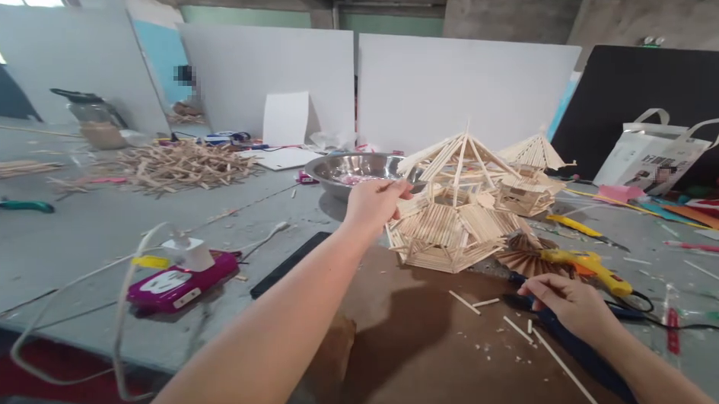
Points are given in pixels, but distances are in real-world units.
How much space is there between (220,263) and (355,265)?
0.25m

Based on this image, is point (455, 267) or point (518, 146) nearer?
point (455, 267)

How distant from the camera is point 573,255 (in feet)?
1.12

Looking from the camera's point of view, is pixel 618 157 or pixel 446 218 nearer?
pixel 446 218

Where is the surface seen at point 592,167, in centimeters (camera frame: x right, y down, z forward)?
(91.3, -17.9, 74.9)

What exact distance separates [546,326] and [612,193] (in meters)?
0.65

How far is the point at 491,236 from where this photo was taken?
33.2 centimetres

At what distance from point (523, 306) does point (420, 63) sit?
1.04 meters

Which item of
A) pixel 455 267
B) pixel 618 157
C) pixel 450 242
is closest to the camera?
pixel 450 242

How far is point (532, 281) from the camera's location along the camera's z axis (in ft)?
0.83

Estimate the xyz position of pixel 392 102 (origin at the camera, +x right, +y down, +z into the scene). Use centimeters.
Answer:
(13.2, -54.9, 97.0)

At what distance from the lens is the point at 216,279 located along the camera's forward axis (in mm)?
414

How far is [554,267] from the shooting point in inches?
14.06

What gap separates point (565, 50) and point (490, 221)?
88.2 centimetres

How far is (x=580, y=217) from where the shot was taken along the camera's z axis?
0.53m

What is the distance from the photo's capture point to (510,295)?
319 mm

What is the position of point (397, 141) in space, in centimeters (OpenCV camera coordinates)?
(16.8, -36.9, 108.0)

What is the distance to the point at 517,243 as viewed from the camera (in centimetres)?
41.9

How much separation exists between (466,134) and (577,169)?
0.88m

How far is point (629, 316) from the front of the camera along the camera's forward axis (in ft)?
0.88

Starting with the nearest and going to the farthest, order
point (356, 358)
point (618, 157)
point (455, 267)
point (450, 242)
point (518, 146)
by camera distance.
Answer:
point (356, 358)
point (450, 242)
point (455, 267)
point (518, 146)
point (618, 157)

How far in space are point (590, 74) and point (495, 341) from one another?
1.05 m
